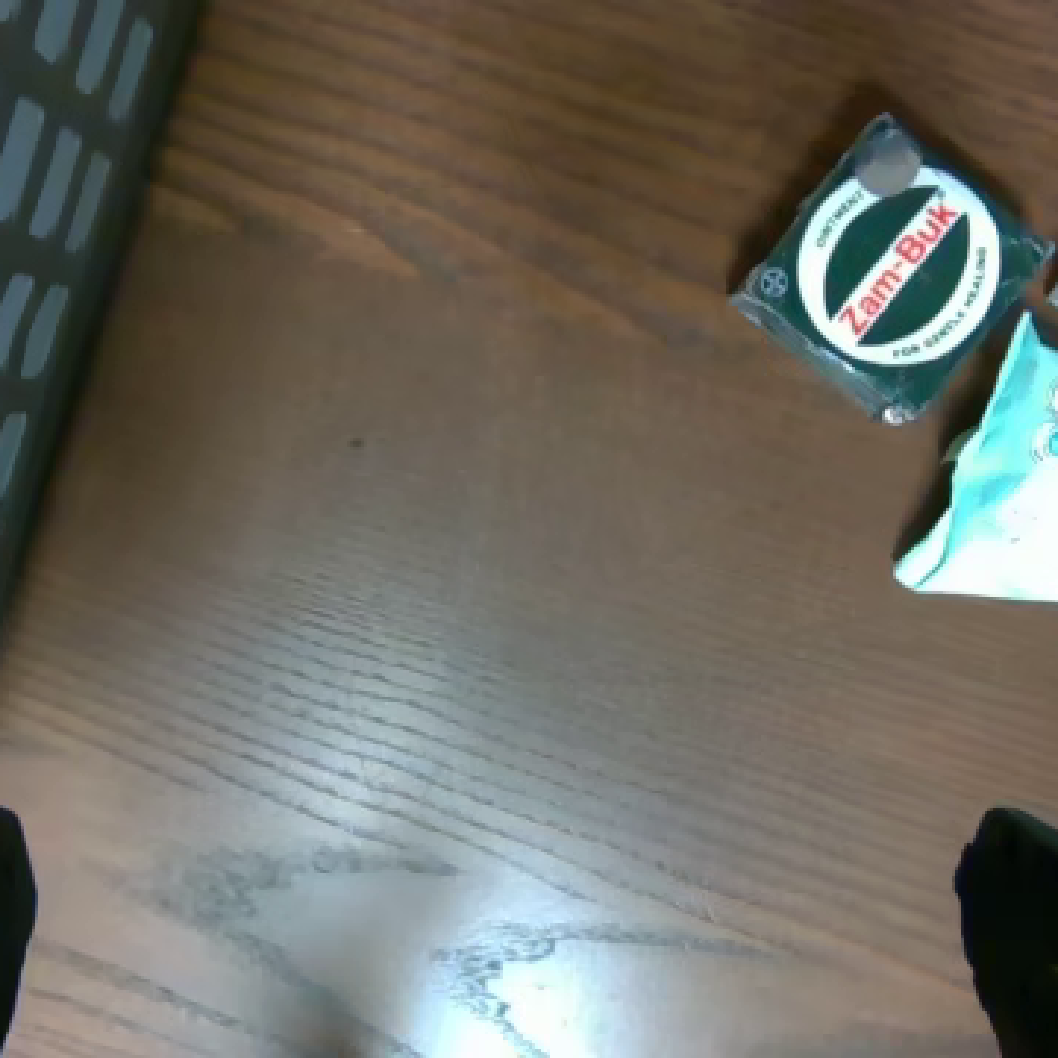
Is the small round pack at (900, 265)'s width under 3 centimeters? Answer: No
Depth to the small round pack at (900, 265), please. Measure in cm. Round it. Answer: 27
